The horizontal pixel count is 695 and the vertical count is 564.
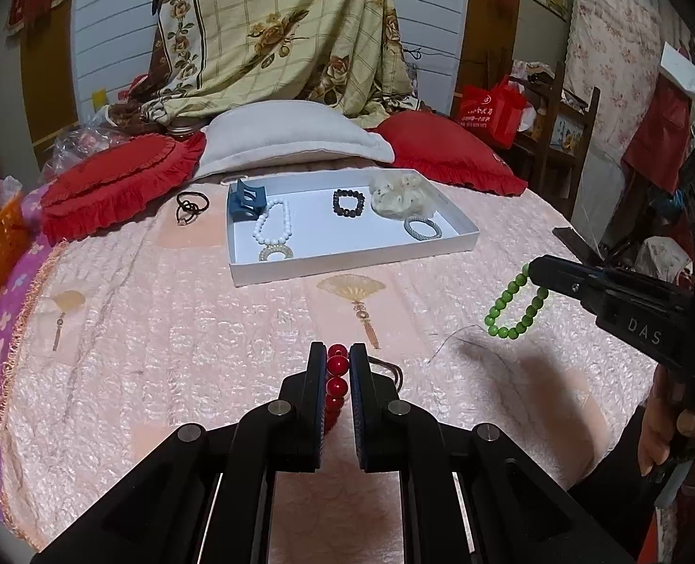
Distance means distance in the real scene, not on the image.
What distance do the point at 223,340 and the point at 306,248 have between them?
16.1 centimetres

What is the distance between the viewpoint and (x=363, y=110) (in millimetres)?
1032

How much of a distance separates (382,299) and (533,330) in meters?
0.197

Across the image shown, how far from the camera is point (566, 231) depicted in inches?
19.66

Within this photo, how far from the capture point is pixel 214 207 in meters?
0.434

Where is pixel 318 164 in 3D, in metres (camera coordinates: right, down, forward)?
(-0.060, -0.249, 0.580)

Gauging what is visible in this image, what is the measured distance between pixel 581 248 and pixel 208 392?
675 mm

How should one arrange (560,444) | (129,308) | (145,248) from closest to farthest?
(560,444)
(129,308)
(145,248)

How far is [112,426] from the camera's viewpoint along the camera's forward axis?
0.562 feet

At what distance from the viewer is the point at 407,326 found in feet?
0.971

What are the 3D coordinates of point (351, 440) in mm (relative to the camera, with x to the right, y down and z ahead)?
(4, 126, 206)

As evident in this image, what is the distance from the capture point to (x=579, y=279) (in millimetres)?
133

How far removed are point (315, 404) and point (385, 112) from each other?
1205 mm

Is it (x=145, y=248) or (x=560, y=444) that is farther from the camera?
(x=145, y=248)

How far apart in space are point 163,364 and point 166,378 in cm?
1.6

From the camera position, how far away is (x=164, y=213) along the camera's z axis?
0.385 metres

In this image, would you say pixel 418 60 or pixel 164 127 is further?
pixel 418 60

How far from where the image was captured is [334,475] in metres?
0.184

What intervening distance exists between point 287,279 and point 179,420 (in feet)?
0.637

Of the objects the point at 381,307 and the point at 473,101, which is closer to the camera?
the point at 381,307

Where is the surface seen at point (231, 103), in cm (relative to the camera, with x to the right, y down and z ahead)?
(-36.8, -57.9, 75.6)

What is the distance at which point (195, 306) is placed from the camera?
286mm

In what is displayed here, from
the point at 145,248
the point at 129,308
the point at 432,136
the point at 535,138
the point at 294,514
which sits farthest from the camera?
the point at 535,138
